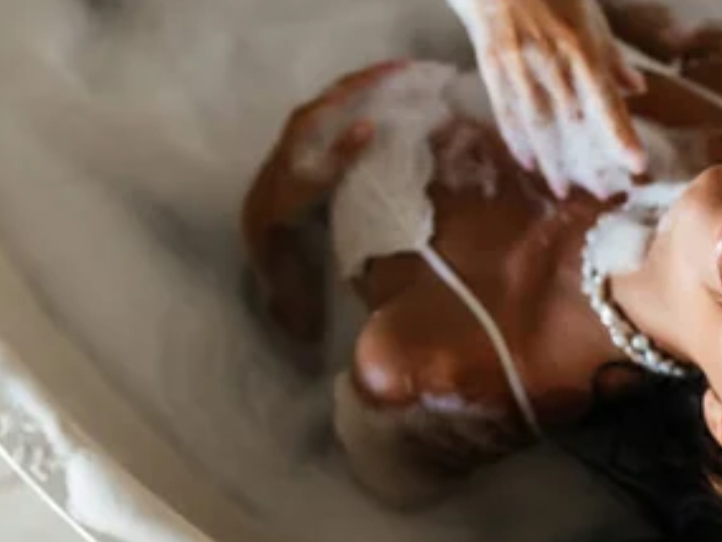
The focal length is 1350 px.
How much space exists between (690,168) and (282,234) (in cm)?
33

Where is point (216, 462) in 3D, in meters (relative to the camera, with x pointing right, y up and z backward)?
(-0.11, -0.14, -1.01)

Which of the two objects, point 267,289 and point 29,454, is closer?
point 29,454

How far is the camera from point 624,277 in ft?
2.78

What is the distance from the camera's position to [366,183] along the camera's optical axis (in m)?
1.00

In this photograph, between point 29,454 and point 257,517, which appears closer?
point 29,454

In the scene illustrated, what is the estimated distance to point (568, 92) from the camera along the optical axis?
2.96ft

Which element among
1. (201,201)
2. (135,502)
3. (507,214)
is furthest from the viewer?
(201,201)

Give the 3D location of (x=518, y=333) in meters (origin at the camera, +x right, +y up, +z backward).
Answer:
(0.11, -0.04, -0.93)

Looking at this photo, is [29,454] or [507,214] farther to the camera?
[507,214]

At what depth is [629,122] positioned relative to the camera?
882mm

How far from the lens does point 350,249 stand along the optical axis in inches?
40.2

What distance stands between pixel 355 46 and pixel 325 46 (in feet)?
0.09

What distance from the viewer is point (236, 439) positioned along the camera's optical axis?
1.04m

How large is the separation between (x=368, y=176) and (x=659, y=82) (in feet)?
0.74

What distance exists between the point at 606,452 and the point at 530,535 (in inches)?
4.0

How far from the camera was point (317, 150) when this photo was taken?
40.7 inches

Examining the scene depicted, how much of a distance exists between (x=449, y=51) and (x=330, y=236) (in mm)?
230

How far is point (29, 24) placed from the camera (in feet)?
3.75

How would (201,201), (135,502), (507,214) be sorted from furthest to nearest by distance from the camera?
1. (201,201)
2. (507,214)
3. (135,502)

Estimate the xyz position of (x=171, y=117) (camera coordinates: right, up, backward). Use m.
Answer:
(-0.16, 0.13, -1.19)

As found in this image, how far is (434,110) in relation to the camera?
104 cm

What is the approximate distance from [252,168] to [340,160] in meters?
0.18
